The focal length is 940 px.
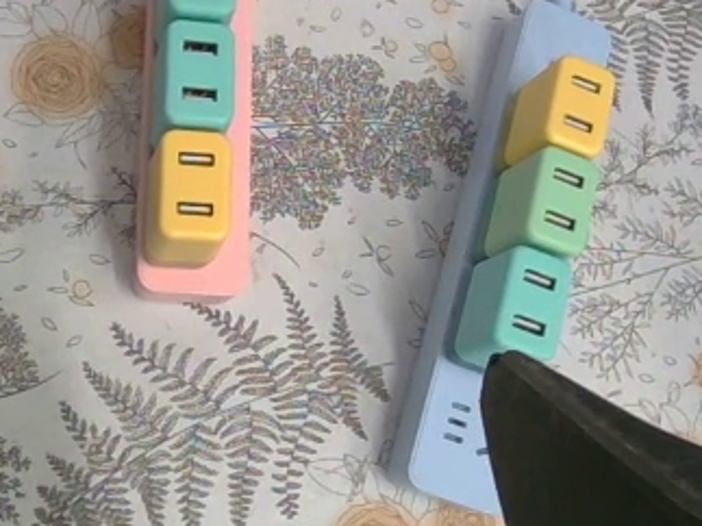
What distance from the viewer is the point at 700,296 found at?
464 millimetres

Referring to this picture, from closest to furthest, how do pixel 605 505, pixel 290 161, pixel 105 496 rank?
pixel 605 505
pixel 105 496
pixel 290 161

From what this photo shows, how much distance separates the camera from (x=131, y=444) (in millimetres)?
362

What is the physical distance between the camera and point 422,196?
429mm

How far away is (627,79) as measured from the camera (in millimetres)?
480

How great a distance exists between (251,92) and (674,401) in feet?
0.780

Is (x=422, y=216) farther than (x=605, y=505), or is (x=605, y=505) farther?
(x=422, y=216)

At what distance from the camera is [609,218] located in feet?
1.501

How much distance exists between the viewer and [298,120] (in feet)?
1.369

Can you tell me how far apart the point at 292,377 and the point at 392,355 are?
46mm

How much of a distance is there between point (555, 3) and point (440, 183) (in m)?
0.115

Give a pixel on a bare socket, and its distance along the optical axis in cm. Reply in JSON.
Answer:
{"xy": [450, 429], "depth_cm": 37.7}

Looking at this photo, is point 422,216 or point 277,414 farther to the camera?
point 422,216

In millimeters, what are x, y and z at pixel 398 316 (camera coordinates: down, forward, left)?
(23, 412, -19)

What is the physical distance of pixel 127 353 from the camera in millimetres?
369

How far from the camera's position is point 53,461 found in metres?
0.351

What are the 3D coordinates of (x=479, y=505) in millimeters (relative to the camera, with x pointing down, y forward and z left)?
(94, 375, -48)

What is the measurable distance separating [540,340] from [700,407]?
0.143m
